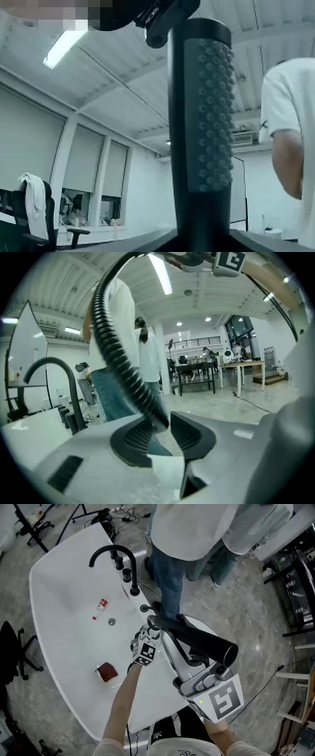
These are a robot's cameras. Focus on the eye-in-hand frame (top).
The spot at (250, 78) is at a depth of 2.13m.
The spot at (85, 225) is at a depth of 3.03m.
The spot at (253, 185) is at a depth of 3.25m.
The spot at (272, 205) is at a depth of 2.75m.
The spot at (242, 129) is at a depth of 3.39m.
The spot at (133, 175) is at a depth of 4.34m.
